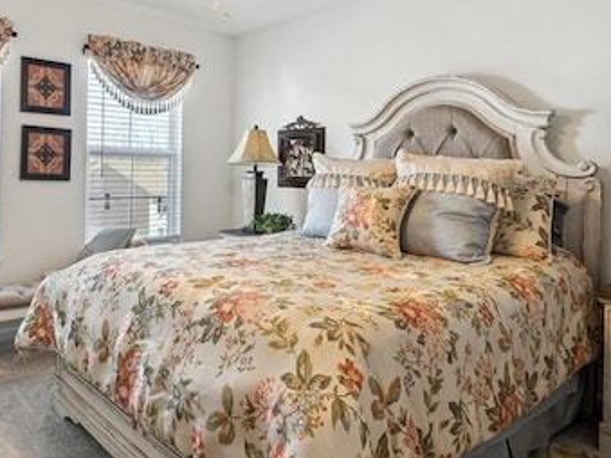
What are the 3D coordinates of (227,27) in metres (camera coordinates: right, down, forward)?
(-0.72, -1.86, 4.71)

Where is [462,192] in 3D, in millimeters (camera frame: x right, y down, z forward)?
(753, -198, 2818)

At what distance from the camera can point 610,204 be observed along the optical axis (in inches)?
126

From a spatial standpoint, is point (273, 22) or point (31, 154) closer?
point (31, 154)

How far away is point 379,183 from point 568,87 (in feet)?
3.92

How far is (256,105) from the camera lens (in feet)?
16.0

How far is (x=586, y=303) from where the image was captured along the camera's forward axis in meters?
2.90

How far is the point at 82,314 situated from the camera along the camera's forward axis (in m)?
2.21

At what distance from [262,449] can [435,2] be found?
3.27m

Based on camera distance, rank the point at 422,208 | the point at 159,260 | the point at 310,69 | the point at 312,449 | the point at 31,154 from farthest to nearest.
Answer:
1. the point at 310,69
2. the point at 31,154
3. the point at 422,208
4. the point at 159,260
5. the point at 312,449

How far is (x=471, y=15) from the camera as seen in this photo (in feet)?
11.7

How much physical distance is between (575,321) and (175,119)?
334cm

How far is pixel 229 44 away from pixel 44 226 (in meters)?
2.49

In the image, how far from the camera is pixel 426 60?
381 centimetres

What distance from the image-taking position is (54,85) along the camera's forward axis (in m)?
3.64

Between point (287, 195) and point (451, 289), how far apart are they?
8.97ft

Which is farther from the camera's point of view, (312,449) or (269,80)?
(269,80)

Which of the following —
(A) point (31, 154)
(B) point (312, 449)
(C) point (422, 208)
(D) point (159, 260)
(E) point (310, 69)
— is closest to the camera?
(B) point (312, 449)

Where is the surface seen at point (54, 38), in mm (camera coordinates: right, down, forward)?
(-1879, -1428, 3618)

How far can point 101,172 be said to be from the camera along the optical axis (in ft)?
13.4

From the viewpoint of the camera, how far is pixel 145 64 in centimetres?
411

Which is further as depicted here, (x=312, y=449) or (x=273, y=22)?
(x=273, y=22)

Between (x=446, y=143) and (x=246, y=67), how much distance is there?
7.39 feet
